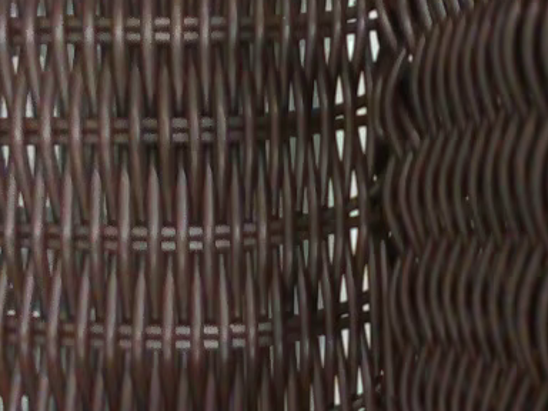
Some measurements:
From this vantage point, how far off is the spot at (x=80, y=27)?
~9.5 in
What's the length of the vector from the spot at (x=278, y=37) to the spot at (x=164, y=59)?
~1.3 in
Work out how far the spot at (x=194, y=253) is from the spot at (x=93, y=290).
~1.2 in
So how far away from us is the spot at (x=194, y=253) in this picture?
~9.5 in
